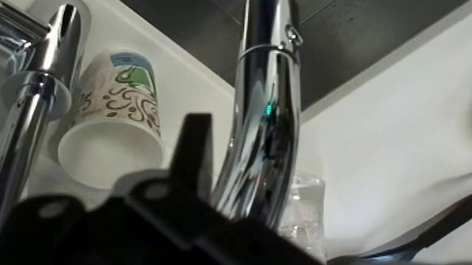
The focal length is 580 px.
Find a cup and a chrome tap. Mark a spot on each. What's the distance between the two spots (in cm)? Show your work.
Cup: at (112, 143), depth ~ 49.1 cm
Chrome tap: at (256, 174), depth ~ 22.3 cm
Offset in the image plane ~ 12.4 cm
Depth offset = 49.1 - 22.3 = 26.8 cm
Total distance = sqrt(offset in the image plane**2 + depth offset**2) = sqrt(12.4**2 + 26.8**2) = 29.5 cm
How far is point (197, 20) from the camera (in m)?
0.728
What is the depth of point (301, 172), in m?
0.735
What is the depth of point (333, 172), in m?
0.743
